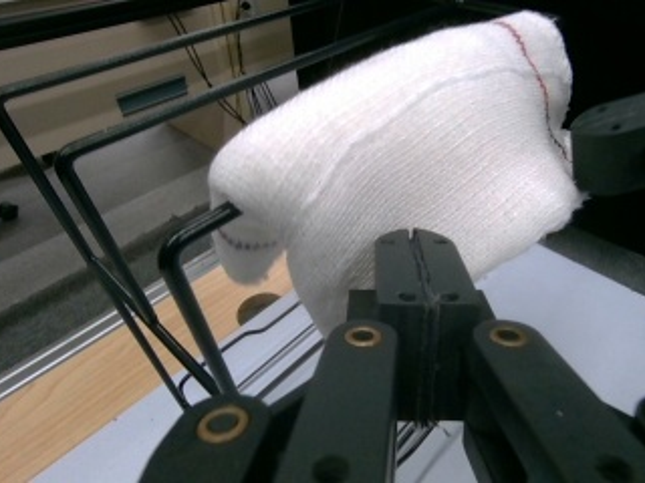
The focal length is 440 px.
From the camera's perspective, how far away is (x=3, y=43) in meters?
0.77

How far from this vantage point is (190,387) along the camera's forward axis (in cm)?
35.9

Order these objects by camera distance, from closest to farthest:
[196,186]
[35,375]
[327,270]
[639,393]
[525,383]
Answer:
[525,383], [327,270], [639,393], [35,375], [196,186]

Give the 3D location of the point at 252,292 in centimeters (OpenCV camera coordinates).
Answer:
(-6.9, 5.2, 44.9)

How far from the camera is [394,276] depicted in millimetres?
84

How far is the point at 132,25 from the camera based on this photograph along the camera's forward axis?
3.979ft

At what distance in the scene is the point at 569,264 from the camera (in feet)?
1.42

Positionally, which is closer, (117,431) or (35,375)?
(117,431)

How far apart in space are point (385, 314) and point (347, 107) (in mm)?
64

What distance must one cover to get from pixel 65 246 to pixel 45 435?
48.09 inches

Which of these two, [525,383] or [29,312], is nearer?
[525,383]

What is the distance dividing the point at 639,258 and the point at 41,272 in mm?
1697

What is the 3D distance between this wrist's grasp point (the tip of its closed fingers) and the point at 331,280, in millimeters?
23

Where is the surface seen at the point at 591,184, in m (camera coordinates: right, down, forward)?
(0.086, -0.018, 0.132)

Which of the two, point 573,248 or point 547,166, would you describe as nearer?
point 547,166

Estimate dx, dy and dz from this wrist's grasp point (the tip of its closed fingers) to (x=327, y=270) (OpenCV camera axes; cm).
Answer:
(-1.9, 0.1, 1.3)

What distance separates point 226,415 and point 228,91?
0.11 meters

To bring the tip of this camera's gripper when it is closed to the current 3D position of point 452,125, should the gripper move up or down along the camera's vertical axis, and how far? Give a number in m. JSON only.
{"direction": "up", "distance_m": 0.041}

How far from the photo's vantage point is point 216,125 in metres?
1.68

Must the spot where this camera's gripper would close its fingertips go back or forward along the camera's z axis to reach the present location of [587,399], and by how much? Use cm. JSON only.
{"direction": "back", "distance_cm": 6.2}

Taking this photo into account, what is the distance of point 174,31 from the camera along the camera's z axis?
1299 millimetres

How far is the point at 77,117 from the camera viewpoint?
48.52 inches

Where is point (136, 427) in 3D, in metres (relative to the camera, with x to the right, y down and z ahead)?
(-0.137, 0.138, 0.336)

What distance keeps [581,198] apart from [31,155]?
0.19 metres

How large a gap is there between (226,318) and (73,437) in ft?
0.48

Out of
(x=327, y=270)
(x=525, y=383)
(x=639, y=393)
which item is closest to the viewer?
(x=525, y=383)

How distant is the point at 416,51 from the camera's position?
0.13m
